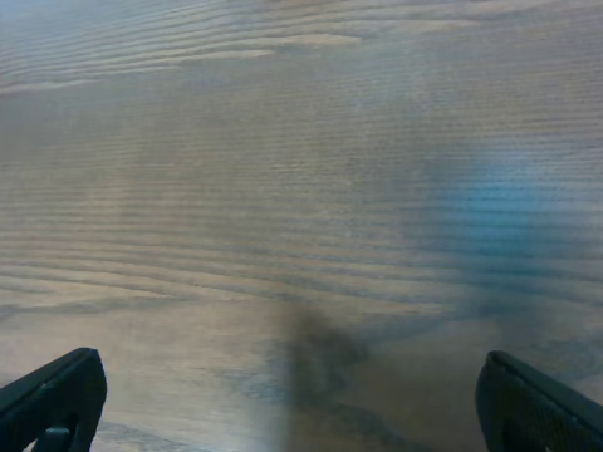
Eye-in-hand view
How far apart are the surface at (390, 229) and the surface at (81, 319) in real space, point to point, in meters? about 0.18 meters
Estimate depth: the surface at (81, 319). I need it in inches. about 9 inches
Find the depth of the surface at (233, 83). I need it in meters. about 0.28 meters
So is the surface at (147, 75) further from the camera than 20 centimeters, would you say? yes
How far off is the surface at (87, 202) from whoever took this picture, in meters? about 0.26 meters
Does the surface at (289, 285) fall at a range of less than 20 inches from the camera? yes
